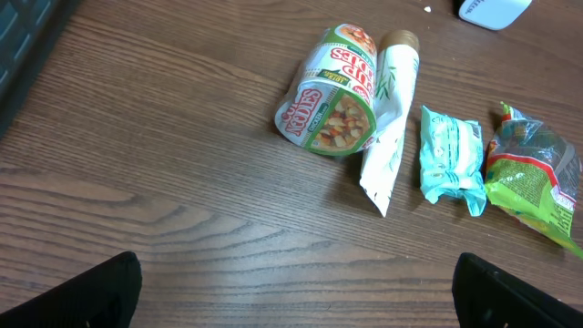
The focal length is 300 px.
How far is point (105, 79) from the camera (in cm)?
28.4
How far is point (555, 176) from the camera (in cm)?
33.7
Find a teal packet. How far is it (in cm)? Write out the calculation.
Location: (452, 147)
Edge pixels: (420, 161), (482, 159)
Size in the image = √((482 - 420)² + (161 - 159)²) = 62 px
True size ≈ 6.7 cm
Depth = focal length · true size / size in the image = 300 · 6.7 / 62 = 32.4 cm
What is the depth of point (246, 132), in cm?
30.2
